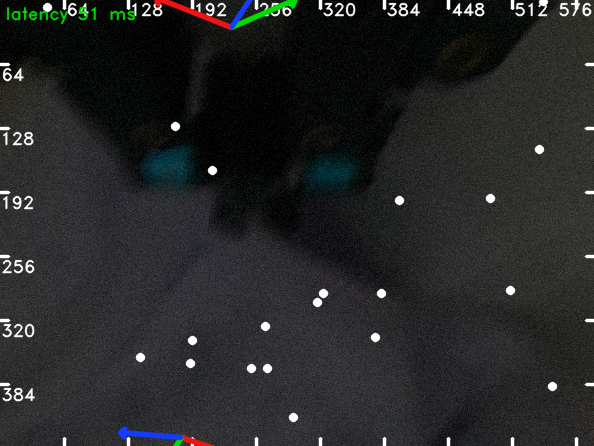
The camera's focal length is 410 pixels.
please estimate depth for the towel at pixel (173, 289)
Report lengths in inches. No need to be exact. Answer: About 5 in
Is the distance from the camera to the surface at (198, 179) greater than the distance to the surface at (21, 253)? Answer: No
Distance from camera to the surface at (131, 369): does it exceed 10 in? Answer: No
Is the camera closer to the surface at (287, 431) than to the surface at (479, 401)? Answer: No
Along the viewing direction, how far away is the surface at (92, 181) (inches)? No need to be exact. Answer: About 4 in
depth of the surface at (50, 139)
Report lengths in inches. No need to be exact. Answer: About 4 in
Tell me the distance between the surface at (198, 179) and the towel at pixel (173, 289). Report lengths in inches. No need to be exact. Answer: About 3 in
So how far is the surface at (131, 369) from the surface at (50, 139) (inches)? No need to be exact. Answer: About 4 in
